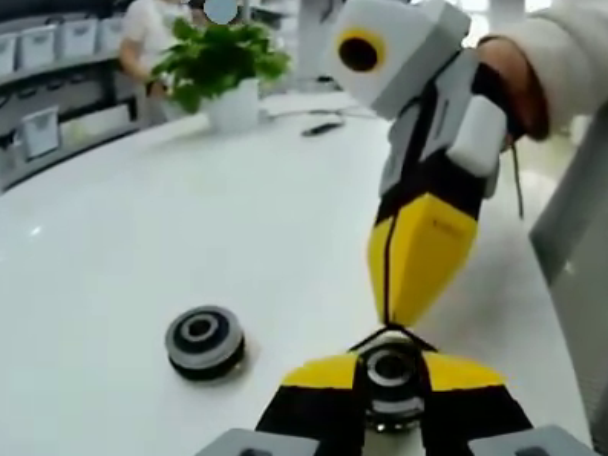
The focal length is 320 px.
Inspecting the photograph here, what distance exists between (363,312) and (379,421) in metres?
0.08

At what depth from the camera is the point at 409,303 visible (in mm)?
127

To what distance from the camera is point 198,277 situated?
230mm

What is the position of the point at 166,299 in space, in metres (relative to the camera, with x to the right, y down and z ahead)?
(-0.099, 0.050, 0.211)

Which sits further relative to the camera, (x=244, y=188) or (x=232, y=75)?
(x=232, y=75)

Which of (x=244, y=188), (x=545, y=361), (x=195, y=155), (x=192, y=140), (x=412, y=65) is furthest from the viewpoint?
(x=192, y=140)

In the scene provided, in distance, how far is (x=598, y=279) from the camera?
153 mm

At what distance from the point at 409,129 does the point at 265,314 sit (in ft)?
0.45

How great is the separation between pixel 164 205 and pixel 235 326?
0.27m

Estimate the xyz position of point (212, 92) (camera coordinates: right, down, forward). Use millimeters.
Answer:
(-234, -311, 710)

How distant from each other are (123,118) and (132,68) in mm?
1211

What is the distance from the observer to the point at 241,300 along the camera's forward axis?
0.20 metres

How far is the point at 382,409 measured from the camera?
0.11 m

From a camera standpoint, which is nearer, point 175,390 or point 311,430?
point 311,430

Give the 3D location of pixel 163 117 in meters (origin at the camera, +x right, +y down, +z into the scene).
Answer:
(-0.704, -0.501, 1.398)

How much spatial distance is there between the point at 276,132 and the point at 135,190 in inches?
14.35

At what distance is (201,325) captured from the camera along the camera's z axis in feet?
0.52

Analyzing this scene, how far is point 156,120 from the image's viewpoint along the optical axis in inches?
55.65

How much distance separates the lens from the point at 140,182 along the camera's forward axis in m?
0.48

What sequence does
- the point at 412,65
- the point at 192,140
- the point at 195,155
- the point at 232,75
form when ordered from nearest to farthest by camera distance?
1. the point at 412,65
2. the point at 195,155
3. the point at 232,75
4. the point at 192,140

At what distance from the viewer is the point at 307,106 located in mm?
1141

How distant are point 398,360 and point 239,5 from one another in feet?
12.43

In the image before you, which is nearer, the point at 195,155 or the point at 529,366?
the point at 529,366
